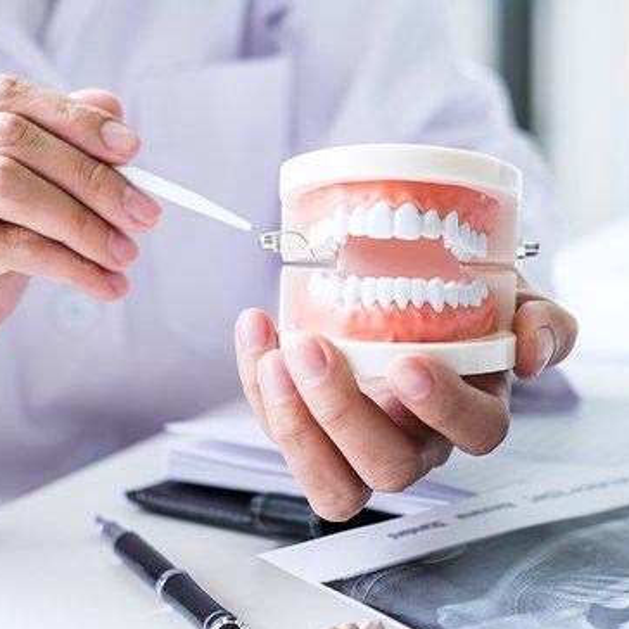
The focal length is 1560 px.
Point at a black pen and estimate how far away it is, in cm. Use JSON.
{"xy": [177, 590], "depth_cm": 44.8}
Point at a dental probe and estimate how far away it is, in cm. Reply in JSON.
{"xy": [190, 199], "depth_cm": 48.1}
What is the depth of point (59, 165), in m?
0.480
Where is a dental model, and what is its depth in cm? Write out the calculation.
Location: (401, 254)
Endpoints: (282, 201), (514, 303)
Size in pixels = sqrt((514 - 282)^2 + (303 - 201)^2) = 253 px
Actual size: about 7.2 cm
Distance = focal length * actual size / size in pixels = 1560 * 7.2 / 253 = 44.4 cm
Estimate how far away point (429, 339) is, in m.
0.440
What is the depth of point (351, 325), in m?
0.445
